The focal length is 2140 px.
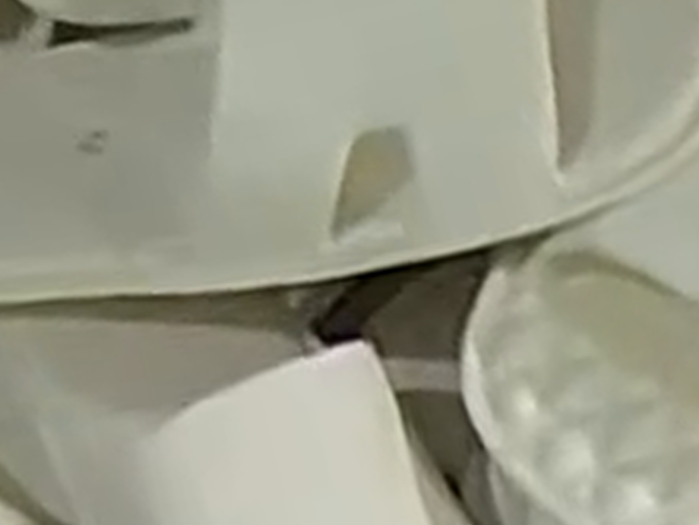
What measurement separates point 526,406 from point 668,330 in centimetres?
4.1

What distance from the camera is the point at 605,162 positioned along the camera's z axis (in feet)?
1.81

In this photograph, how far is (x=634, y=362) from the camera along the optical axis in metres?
0.55

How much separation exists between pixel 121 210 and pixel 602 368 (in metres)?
0.14

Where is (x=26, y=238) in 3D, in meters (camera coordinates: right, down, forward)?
(-0.088, -0.007, 0.583)

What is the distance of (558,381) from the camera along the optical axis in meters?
0.55

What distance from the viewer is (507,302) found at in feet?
1.85

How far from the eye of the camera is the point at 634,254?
0.56 metres

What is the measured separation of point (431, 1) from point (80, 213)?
0.12 meters

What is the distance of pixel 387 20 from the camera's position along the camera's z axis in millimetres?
622

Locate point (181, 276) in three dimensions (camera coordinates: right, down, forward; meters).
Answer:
(-0.045, 0.004, 0.572)

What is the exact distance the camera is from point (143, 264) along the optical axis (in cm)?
57.4

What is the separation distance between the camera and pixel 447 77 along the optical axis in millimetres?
620

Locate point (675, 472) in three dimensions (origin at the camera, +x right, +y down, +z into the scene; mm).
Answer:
(82, 53, 538)

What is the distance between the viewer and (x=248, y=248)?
566 millimetres
